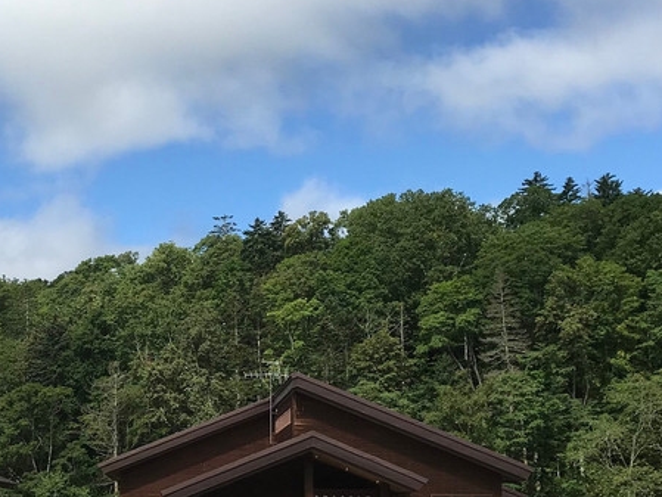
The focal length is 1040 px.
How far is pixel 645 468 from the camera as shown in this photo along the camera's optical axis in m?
68.7

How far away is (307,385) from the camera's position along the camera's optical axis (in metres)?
47.5

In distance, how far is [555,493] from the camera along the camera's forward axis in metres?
72.7

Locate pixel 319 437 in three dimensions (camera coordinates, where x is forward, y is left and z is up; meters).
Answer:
(43.04, 0.52, -7.85)

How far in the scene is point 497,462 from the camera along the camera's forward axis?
46.9 metres

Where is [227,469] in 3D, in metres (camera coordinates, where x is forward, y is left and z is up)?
(41.92, 4.22, -9.05)

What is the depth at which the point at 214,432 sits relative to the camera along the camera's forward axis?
46.7m

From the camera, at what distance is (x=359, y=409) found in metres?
47.3

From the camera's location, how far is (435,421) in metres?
75.4

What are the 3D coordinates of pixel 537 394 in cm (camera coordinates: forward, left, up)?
(7432, -1426, -1031)

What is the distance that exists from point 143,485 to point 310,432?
797 centimetres

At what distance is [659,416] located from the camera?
71590 mm

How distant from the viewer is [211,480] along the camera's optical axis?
136 feet

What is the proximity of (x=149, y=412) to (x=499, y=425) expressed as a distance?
24.9 metres
